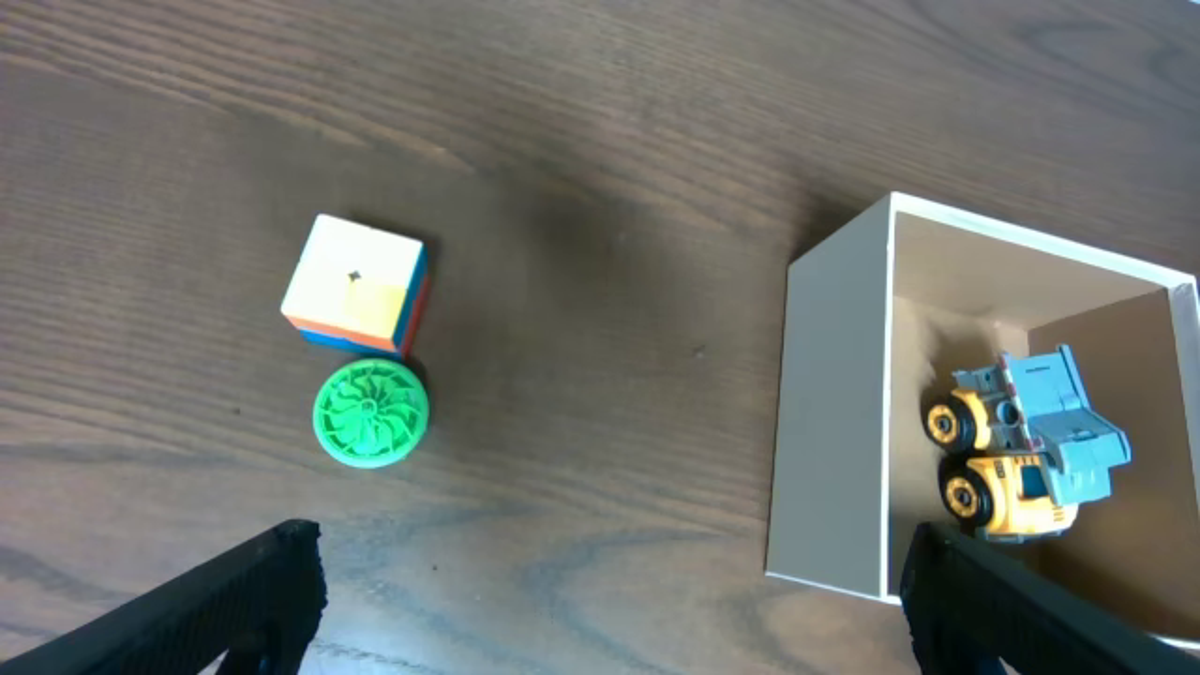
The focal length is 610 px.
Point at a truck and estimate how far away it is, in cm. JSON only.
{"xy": [1022, 450], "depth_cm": 32.3}
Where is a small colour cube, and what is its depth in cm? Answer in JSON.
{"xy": [357, 284], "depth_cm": 27.4}
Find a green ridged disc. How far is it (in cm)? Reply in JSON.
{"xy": [368, 413], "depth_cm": 28.4}
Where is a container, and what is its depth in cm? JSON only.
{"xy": [837, 422], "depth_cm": 29.3}
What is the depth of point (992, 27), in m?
0.488
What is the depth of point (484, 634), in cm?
29.5
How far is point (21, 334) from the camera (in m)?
0.284
